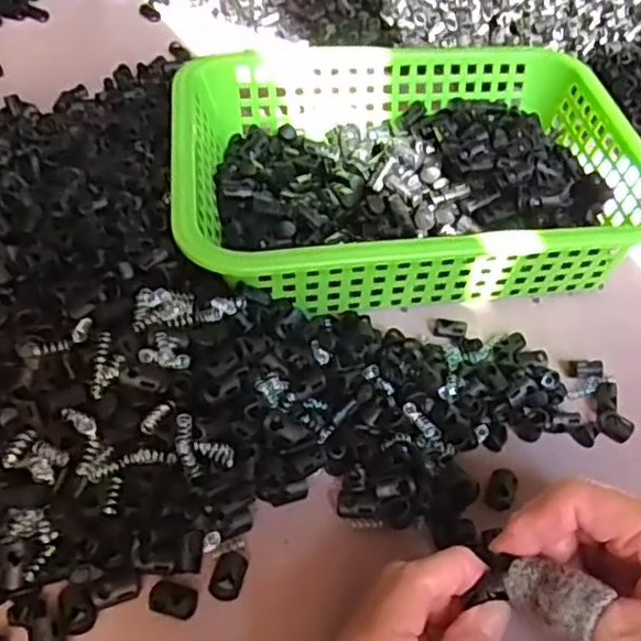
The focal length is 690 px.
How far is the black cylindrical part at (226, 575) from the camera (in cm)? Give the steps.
Edge pixels: (237, 550), (219, 601)
Actual span ~ 2.5 cm
Span in pixels = sqrt((237 - 219)**2 + (601 - 550)**2) = 54 px
Depth = focal length * actual span / span in pixels = 690 * 2.5 / 54 = 31.9 cm
